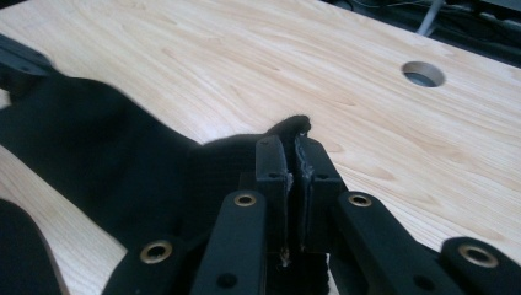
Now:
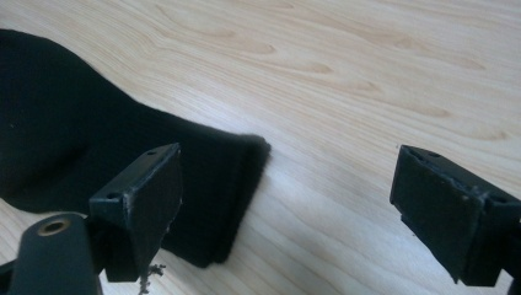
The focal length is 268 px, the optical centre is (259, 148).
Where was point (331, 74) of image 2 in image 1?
[394, 182]
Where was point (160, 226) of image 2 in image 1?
on the gripper
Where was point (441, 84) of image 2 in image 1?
[493, 205]
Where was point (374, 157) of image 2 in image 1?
hidden
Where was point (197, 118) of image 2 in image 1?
hidden
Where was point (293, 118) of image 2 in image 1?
hidden
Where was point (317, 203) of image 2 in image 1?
out of view
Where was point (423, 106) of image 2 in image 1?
[478, 226]
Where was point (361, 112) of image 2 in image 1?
[424, 226]
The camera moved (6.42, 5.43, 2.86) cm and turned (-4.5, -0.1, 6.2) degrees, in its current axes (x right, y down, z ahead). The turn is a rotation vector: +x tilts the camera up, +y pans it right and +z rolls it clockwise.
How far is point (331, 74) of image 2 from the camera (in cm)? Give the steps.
Same point in image 1: (394, 182)
Lens distortion: small
Without the rotation = (394, 182) rotated by (4.5, 0.1, -6.2) degrees = (396, 146)
Disparity in y = 146 - 74 = 72 px
Pixels from centre = 146 - 148 = -2 px
Depth = (focal length * move down - pixels from centre * move ahead) / disparity = (268 * 5.43 - (-2) * 2.86) / 72 = (1455.24 - (-5.72)) / 72 = 1460.96 / 72 = 20.3 cm
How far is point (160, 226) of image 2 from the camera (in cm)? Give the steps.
Same point in image 1: it moves with the camera, so can't triangulate
Depth by eye: about 8.2 cm
